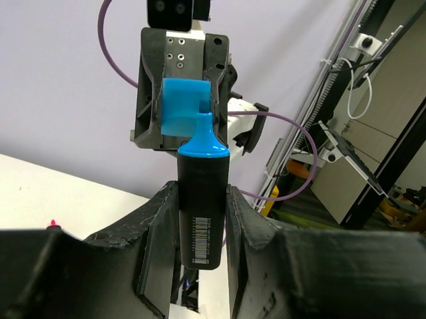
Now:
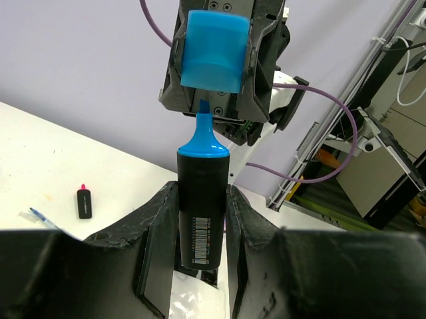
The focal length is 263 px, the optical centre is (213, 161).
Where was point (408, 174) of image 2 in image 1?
[367, 180]
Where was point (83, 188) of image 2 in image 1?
[53, 224]
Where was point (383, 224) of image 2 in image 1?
[359, 228]
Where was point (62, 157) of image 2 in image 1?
[29, 194]
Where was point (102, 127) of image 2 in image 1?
[71, 160]
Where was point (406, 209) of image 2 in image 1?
[378, 211]
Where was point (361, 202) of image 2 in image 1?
[335, 209]
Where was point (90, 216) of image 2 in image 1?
hidden
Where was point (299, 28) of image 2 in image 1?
[255, 54]
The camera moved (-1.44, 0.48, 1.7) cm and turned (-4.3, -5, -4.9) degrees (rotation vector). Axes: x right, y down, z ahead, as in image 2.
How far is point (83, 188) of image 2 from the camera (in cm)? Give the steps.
Same point in image 1: (53, 224)
Lens distortion: small
Corrected for the turn = (53, 224) rotated by (4.3, 5, 4.9) degrees = (81, 189)
Parallax in x = 81 − 83 = -2 px, too small to triangulate
Depth by eye ≈ 58.6 cm
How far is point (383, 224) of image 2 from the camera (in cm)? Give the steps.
Same point in image 1: (359, 228)
Lens distortion: small
Corrected for the turn = (359, 228) rotated by (4.3, 5, 4.9) degrees = (382, 224)
Parallax in x = 382 − 383 = -1 px, too small to triangulate
Depth by eye ≈ 306.8 cm
